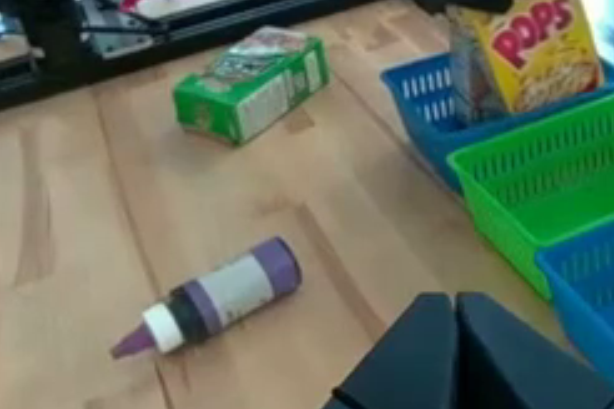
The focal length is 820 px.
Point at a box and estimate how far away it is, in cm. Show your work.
Pixel: (263, 76)
Edge pixels: (186, 129), (320, 42)
Span in the image = √((320 - 186)² + (129 - 42)²) = 160 px
Physical span ≈ 13.7 cm
Depth = focal length · physical span / span in the image = 820 · 13.7 / 160 = 70.2 cm
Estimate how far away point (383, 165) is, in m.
0.62
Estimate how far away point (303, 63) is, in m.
0.70
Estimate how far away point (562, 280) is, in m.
0.42
